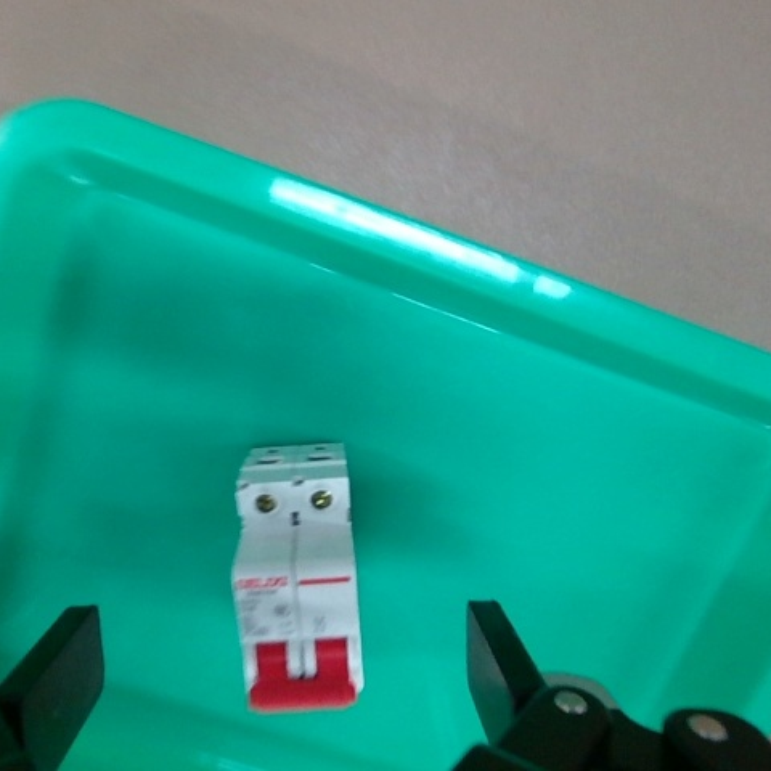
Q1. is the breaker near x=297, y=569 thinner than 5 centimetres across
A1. yep

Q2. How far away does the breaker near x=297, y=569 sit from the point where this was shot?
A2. Roughly 7.1 inches from the viewpoint.

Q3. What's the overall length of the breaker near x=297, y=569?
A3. My estimate is 3.4 inches.

